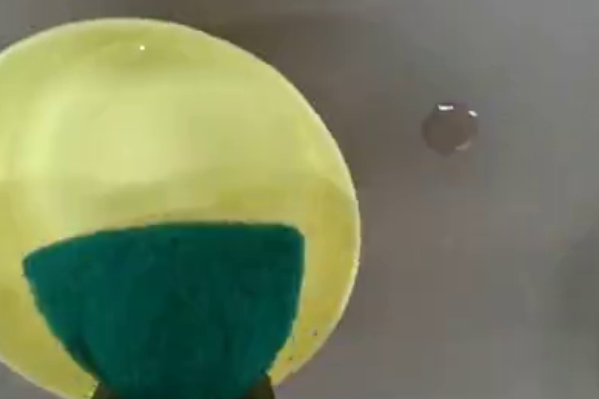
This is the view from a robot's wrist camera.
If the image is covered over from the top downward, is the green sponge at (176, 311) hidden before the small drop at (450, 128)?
no

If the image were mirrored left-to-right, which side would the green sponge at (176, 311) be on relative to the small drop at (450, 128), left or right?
right

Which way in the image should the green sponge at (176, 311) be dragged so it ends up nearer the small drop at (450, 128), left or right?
right

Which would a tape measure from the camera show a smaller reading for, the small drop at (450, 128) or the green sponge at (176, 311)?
the green sponge

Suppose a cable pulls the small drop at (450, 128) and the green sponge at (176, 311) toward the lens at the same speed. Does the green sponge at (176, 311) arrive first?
yes

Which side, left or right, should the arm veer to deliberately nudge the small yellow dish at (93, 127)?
left

